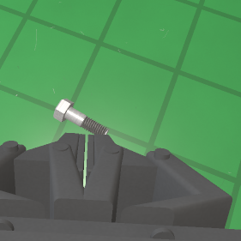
(1) How far is the bolt at (77, 117) from me, looking through this camera?
Options: 6.7 in | 4.2 in
Solution: 6.7 in
(2) Estimate the distance that separates the point at (198, 109) and the bolt at (77, 117).
Options: 1.8 in | 3.0 in
Solution: 3.0 in
(3) Would the point at (17, 96) be farther from the viewpoint than the point at (166, 27)?
Options: Yes | No
Solution: No
(4) Could you tell me how far apart the point at (17, 96) and the point at (68, 130) really are?
Options: 1.0 in | 1.6 in | 2.5 in
Solution: 1.6 in
(5) depth of the point at (228, 182)
Options: 7.1 in | 23.9 in | 3.9 in | 13.0 in
Solution: 7.1 in
(6) Estimate the true distance between the point at (166, 27) and the point at (228, 182).
Options: 7.4 in | 4.2 in
Solution: 4.2 in
